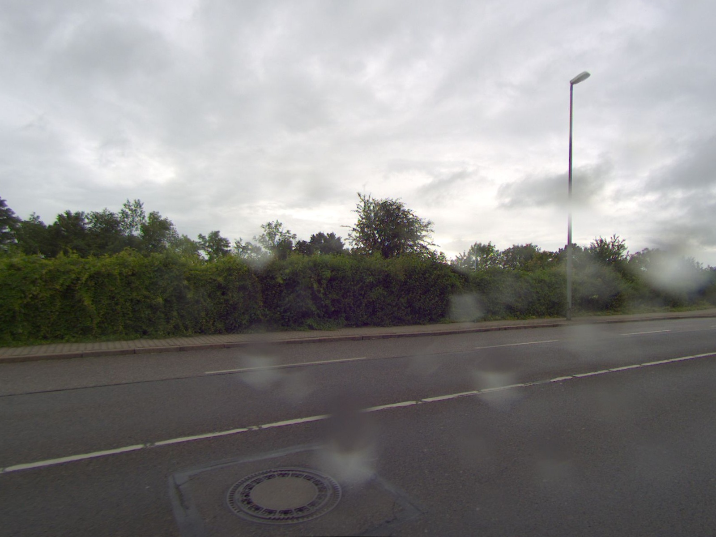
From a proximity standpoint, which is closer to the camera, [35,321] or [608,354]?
[608,354]

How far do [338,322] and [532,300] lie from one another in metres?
10.1

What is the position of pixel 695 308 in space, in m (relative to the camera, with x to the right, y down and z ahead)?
(19.90, 2.26, 26.31)

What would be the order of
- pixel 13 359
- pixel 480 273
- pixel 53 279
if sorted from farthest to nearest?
pixel 480 273 > pixel 53 279 > pixel 13 359

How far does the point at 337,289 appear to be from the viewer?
14724 millimetres

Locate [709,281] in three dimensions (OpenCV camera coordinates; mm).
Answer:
(27112, 936, 34463)

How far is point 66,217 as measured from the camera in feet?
215

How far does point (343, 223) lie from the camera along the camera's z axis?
2000cm

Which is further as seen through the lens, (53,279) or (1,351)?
(53,279)

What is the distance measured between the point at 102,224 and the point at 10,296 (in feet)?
216

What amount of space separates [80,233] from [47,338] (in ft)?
218

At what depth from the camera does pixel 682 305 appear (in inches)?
1066

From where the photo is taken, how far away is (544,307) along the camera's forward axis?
20.3m

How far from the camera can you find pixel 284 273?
1345 cm

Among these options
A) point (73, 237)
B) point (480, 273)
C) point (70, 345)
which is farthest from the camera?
point (73, 237)

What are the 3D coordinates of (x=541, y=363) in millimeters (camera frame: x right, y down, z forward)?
(3227, 1602, 7807)

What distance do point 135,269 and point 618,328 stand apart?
49.1 feet

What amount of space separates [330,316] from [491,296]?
25.4ft

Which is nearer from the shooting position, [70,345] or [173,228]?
[70,345]

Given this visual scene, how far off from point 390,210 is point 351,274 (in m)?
6.46

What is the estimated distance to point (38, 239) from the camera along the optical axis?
6383cm

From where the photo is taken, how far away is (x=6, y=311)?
9.83 metres

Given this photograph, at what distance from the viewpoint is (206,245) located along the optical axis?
7277cm
